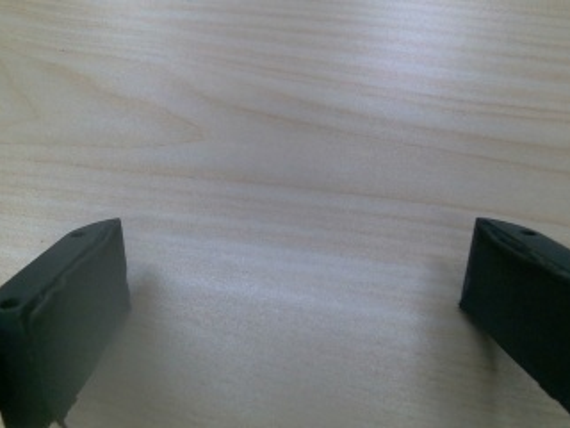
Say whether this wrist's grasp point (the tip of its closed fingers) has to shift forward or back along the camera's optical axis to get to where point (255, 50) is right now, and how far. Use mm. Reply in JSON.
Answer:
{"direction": "forward", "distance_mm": 32}

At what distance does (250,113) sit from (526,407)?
111 millimetres

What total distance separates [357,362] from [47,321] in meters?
0.07

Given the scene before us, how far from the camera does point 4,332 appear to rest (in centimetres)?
5.4

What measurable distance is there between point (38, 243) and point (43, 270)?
1.92 inches

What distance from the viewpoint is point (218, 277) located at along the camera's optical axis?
103mm

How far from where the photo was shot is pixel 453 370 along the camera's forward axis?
0.10m

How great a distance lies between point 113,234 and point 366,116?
90mm

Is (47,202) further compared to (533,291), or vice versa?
(47,202)

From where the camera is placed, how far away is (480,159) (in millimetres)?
127

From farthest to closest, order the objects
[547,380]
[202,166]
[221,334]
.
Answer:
1. [202,166]
2. [221,334]
3. [547,380]

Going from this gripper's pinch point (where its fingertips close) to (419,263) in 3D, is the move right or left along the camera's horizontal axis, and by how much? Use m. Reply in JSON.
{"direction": "right", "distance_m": 0.035}

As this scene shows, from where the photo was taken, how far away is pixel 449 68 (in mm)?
145

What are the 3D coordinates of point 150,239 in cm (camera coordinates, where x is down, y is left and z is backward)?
(0.7, 3.8, -10.7)

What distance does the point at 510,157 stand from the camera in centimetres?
12.8

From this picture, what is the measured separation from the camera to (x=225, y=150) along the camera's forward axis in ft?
0.40

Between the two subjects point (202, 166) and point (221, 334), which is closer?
point (221, 334)

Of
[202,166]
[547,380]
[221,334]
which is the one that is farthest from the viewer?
[202,166]

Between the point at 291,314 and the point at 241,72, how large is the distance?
0.289 feet

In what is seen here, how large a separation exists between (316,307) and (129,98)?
0.307 feet

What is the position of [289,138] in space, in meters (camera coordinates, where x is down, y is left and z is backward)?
(-0.025, -0.001, -0.126)

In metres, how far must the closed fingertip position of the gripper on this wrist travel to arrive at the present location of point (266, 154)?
0.03

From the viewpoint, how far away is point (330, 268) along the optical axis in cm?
10.6

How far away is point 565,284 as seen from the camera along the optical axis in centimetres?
6.8

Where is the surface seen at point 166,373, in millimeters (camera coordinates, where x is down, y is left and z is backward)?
(38, 29, -91)

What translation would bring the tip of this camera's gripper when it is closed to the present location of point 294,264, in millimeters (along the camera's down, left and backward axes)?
(5, -1, 6)
